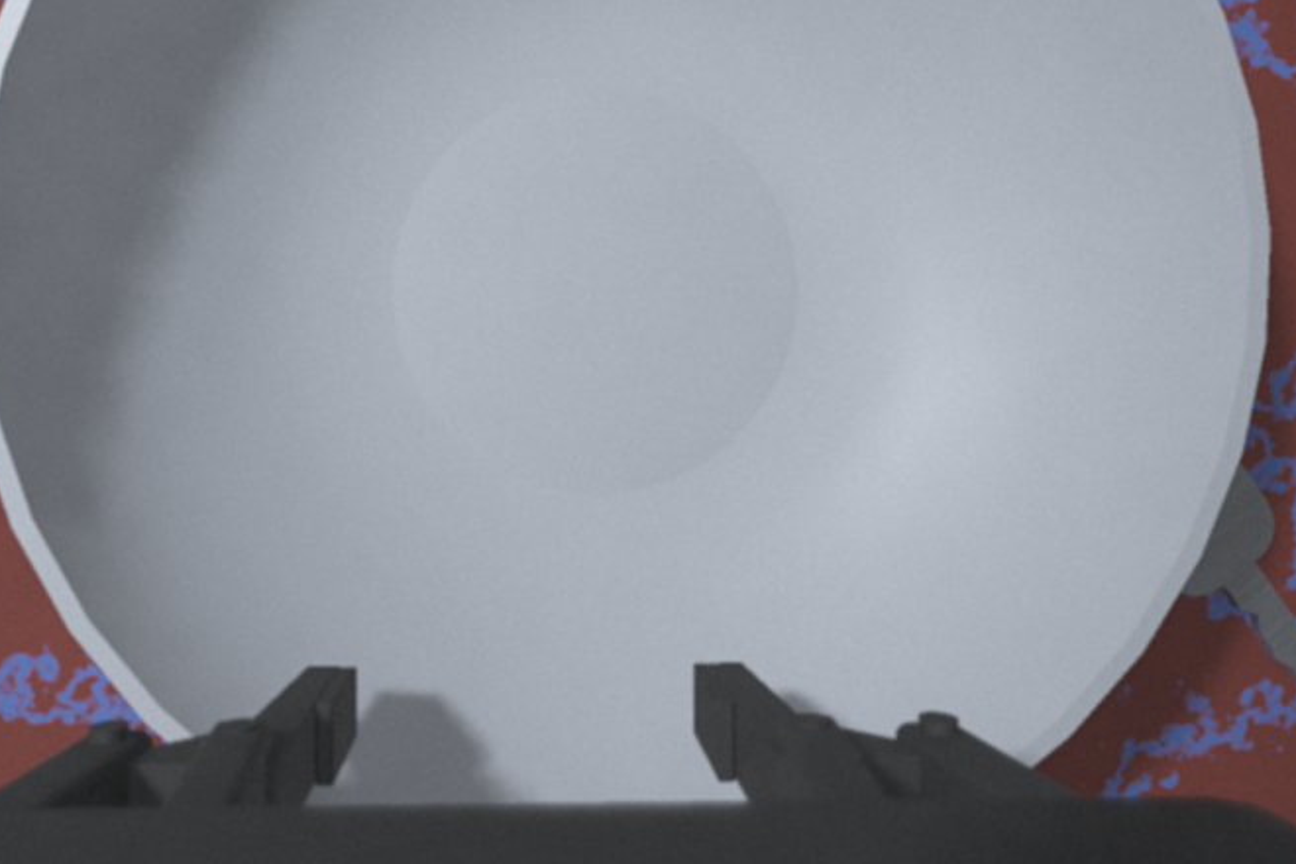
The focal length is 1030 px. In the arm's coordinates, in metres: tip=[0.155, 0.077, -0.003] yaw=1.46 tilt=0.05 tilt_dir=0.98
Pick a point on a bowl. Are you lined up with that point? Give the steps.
Bowl: pixel (611, 323)
Where the gripper would land: (518, 649)
Error right in the image ≈ 0.018 m
Error up in the image ≈ 0.060 m
Image right, in the arm's axes = (cos(yaw), sin(yaw)) = (cos(1.46), sin(1.46)) = (0.111, 0.994)
Image up, in the arm's axes = (-sin(yaw), cos(yaw)) = (-0.994, 0.111)
Move = error right × image right + error up × image up = 0.018 × (0.111, 0.994) + 0.060 × (-0.994, 0.111) = (-0.058, 0.025) m
New position = tip + move = (0.155, 0.077) + (-0.058, 0.025) = (0.097, 0.102) m
Length of the move = √((-0.058)² + 0.025²) = 0.063 m
Lined up (within 0.02 m)? 0.063 ≥ 0.02, so no
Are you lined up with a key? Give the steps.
Key: pixel (1251, 588)
Where the gripper would land: (518, 649)
Error right in the image ≈ 0.148 m
Error up in the image ≈ 0.006 m
Image right, in the arm's axes = (cos(yaw), sin(yaw)) = (cos(1.46), sin(1.46)) = (0.111, 0.994)
Image up, in the arm's axes = (-sin(yaw), cos(yaw)) = (-0.994, 0.111)
Move = error right × image right + error up × image up = 0.148 × (0.111, 0.994) + 0.006 × (-0.994, 0.111) = (0.010, 0.148) m
New position = tip + move = (0.155, 0.077) + (0.010, 0.148) = (0.165, 0.225) m
Length of the move = √(0.010² + 0.148²) = 0.148 m
Lined up (within 0.02 m)? 0.148 ≥ 0.02, so no
